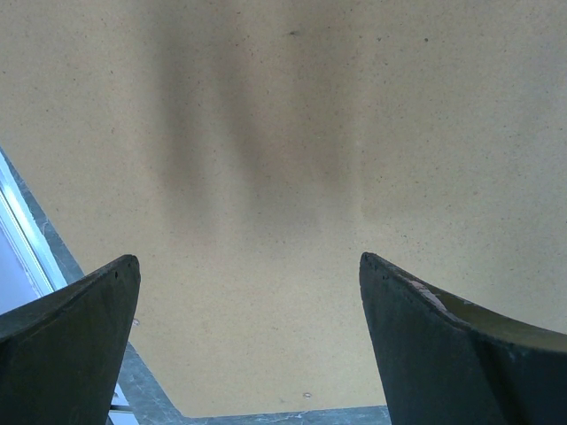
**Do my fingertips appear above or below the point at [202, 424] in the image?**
above

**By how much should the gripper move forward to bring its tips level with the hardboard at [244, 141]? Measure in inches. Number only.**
1.8

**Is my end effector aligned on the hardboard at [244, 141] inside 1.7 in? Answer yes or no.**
yes

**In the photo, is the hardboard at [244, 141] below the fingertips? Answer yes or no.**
no

